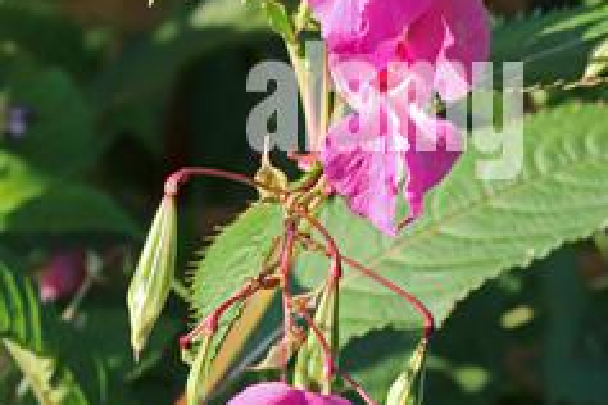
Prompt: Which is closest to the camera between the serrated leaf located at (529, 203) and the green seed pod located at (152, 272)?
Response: the green seed pod

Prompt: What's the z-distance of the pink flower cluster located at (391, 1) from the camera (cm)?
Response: 46.7 cm

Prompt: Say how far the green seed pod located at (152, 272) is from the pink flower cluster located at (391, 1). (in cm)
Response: 5.4 cm

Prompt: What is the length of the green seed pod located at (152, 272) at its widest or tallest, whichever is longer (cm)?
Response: 2.4 cm

